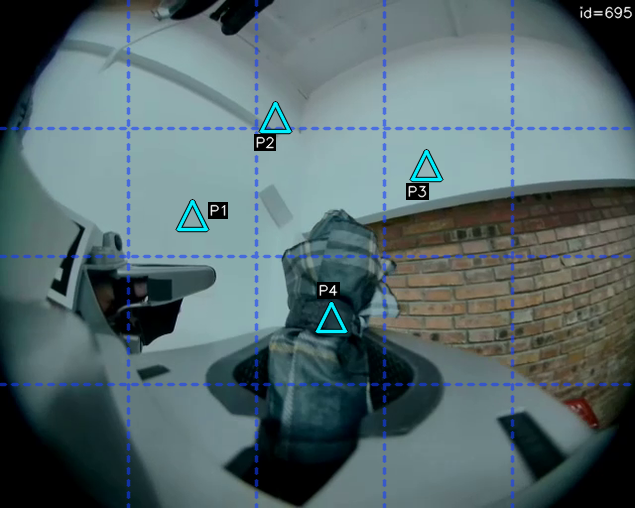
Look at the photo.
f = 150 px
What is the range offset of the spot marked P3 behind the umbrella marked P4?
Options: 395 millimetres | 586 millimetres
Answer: 395 millimetres
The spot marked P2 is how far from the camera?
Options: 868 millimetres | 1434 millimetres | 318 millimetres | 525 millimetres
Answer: 868 millimetres
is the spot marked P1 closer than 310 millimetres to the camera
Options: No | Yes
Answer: No
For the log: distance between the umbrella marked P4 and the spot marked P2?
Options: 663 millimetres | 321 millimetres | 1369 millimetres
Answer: 1369 millimetres
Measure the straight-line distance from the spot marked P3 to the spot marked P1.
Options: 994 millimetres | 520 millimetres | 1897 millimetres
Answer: 994 millimetres
